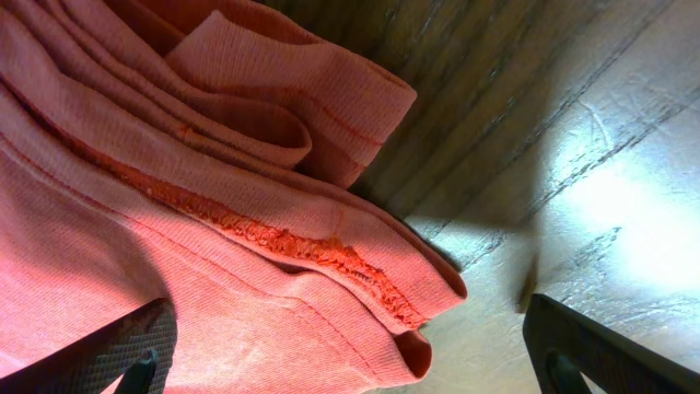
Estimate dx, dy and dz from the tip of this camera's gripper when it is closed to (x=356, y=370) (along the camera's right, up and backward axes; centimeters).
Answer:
(0.3, -1.6, -0.8)

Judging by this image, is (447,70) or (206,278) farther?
(206,278)

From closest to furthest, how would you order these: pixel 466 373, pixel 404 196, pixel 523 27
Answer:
pixel 523 27 < pixel 404 196 < pixel 466 373

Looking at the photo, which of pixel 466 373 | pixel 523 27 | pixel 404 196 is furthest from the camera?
pixel 466 373

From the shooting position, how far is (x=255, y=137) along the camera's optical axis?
0.066 metres

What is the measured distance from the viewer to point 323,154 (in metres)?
0.071

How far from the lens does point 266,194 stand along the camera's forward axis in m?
0.068

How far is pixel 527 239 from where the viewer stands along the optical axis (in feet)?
0.281

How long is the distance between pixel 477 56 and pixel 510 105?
0.012 meters

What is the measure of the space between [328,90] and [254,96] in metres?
0.013

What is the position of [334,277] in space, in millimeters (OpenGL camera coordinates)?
(-3, -20, -86)

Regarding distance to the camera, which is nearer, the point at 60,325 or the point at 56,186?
the point at 56,186

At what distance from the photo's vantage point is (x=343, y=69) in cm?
6.0

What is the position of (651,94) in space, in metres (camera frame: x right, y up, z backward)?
(0.056, 0.019, -0.065)

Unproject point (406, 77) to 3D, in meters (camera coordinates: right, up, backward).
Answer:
(0.011, 0.023, -0.068)

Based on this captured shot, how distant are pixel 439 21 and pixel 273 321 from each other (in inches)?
3.29

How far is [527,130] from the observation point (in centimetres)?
7.1

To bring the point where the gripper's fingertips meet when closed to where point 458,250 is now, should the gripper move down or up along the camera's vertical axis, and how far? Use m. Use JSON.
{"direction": "up", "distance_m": 0.021}

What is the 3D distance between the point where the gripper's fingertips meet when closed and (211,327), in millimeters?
38

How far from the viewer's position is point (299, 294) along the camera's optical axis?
91 millimetres

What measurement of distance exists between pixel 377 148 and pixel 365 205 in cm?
1.6

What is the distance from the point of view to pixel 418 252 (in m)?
0.086

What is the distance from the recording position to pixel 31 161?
6.4 centimetres

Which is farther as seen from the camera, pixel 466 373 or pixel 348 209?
pixel 466 373

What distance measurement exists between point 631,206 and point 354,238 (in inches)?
2.43

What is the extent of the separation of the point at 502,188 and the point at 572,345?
0.119 feet

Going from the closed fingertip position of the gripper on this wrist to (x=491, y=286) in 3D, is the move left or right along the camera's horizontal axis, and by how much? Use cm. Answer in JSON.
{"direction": "right", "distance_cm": 3.9}
